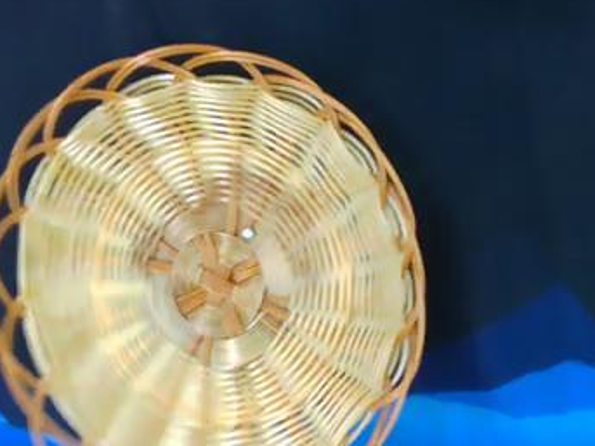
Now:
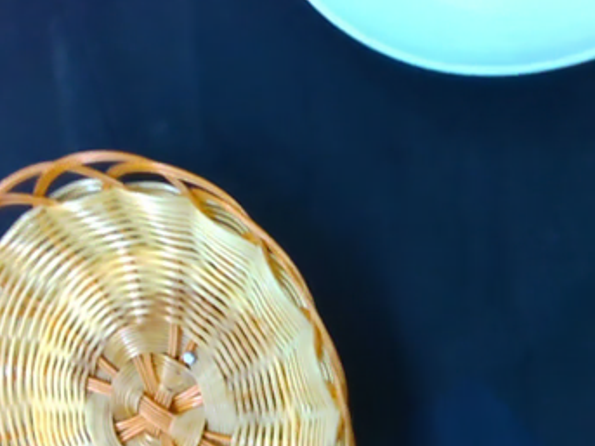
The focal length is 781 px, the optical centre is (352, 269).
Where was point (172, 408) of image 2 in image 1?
[232, 279]
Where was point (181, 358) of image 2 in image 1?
[240, 234]
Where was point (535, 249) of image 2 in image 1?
[551, 118]
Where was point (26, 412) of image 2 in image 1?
[87, 297]
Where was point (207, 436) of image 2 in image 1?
[267, 299]
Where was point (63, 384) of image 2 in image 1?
[123, 268]
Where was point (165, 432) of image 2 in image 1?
[227, 300]
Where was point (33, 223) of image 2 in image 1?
[101, 117]
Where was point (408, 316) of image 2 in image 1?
[444, 182]
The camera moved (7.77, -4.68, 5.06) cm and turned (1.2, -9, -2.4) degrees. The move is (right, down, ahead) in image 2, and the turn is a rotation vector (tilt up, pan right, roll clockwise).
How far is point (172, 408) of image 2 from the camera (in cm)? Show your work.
In image 1: (232, 279)
Lens distortion: small
Without the rotation = (232, 279) rotated by (-1.2, 9, 2.4) degrees = (355, 293)
Parallax in x = 355 - 172 = 183 px
Pixels from centre = 355 - 352 = 3 px
Depth = (focal length * move right - pixels from centre * move ahead) / parallax = (781 * 7.77 - 3 * 5.06) / 183 = (6068.37 - 15.18) / 183 = 6053.19 / 183 = 33.1 cm
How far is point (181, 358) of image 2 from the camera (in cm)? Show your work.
In image 1: (240, 234)
Lens distortion: small
Without the rotation = (240, 234) rotated by (-1.2, 9, 2.4) degrees = (365, 249)
Parallax in x = 365 - 181 = 184 px
Pixels from centre = 365 - 352 = 13 px
Depth = (focal length * move right - pixels from centre * move ahead) / parallax = (781 * 7.77 - 13 * 5.06) / 184 = (6068.37 - 65.78) / 184 = 6002.59 / 184 = 32.6 cm
